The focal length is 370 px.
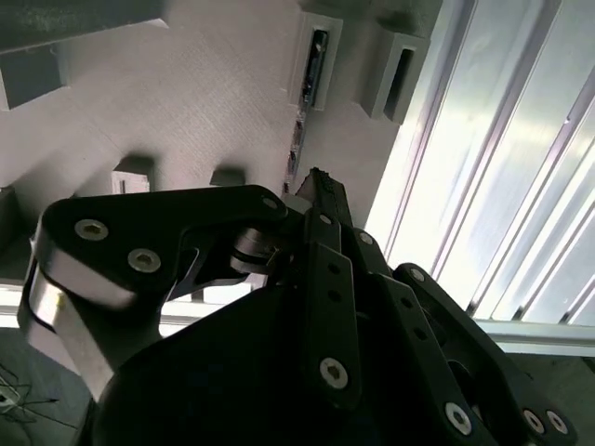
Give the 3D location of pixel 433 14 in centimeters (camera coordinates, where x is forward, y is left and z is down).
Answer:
(15.9, -6.0, -9.0)

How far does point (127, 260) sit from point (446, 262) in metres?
0.215

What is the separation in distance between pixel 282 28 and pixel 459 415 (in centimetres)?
15.5

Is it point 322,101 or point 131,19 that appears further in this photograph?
point 322,101

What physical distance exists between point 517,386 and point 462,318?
0.024 m

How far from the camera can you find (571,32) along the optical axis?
0.557ft

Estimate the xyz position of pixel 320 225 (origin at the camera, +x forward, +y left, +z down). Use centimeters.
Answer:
(11.9, -0.8, 0.2)

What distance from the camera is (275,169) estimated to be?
0.640 feet

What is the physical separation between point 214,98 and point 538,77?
160mm

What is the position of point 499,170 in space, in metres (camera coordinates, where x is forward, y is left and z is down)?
(0.207, -0.115, -0.028)

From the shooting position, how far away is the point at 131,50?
160mm

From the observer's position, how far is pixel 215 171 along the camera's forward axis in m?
0.194

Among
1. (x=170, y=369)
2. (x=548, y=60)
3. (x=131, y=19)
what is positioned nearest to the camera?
(x=170, y=369)

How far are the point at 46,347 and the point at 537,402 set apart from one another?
0.117m

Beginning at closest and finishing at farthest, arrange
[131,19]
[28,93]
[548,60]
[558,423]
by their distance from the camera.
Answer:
1. [558,423]
2. [131,19]
3. [28,93]
4. [548,60]

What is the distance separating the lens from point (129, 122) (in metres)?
0.177

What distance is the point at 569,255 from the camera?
24.4 cm

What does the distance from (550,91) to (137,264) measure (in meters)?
0.209

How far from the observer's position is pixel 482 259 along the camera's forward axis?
24.3 centimetres

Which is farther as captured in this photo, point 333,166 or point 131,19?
point 333,166

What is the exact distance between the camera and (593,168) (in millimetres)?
210

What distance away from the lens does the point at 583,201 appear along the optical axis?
8.72 inches
